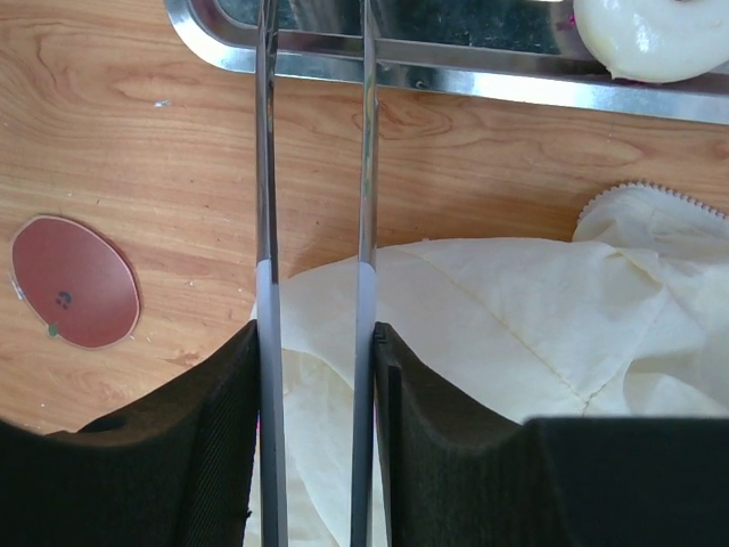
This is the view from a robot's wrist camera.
Operator: From the wrist camera's view, on which side of the gripper, right or left, could another object sit while sharing the white donut's side?
Robot: right
Operator: Is the white donut farther from the left or right edge of the photo?
Robot: left
